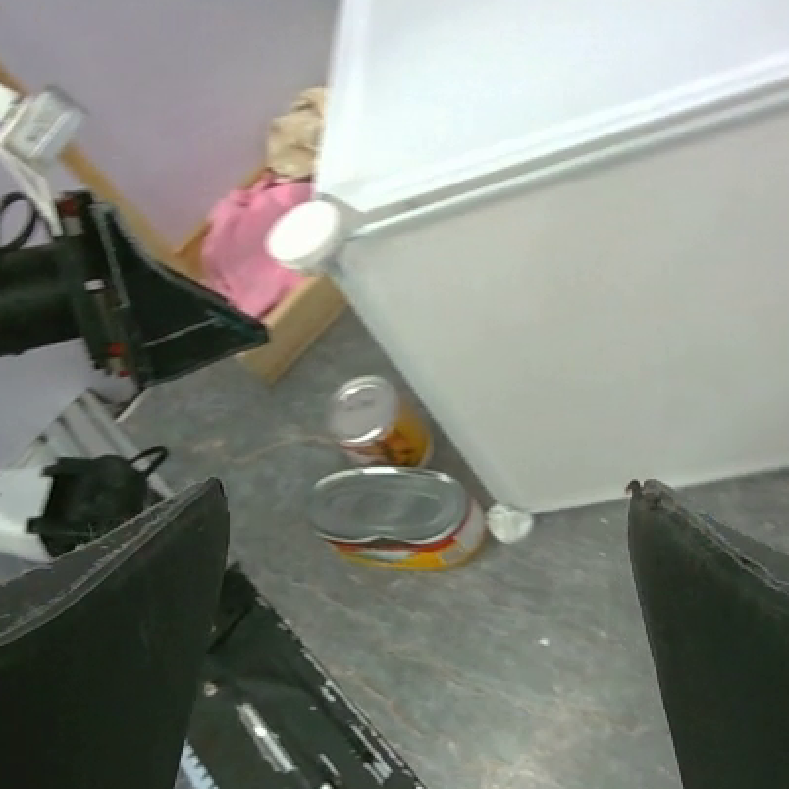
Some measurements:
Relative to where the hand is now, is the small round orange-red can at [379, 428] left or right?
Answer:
left
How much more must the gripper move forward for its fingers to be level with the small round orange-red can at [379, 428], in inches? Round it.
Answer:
approximately 11 in
